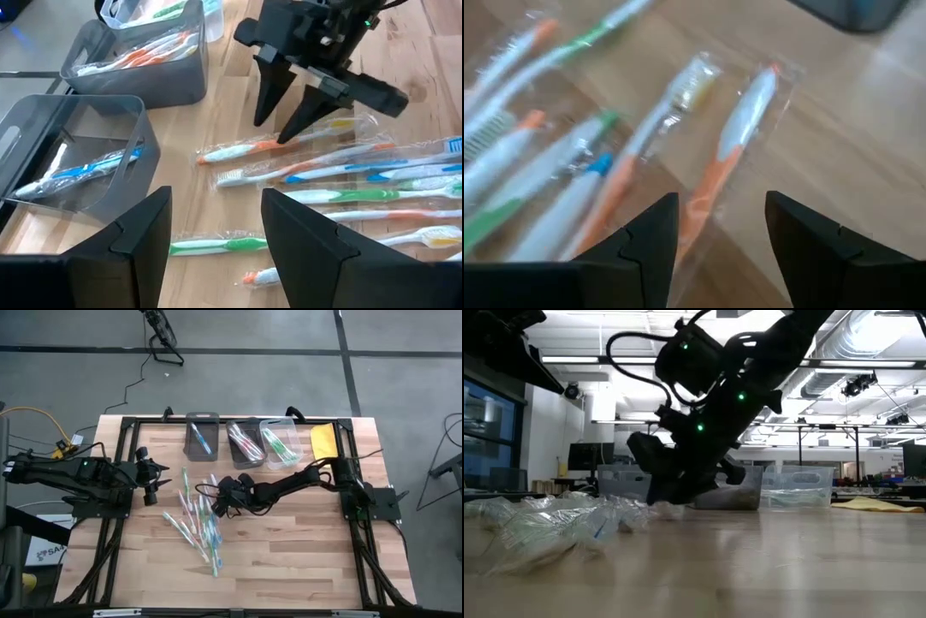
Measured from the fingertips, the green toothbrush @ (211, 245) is eighteen centimetres away.
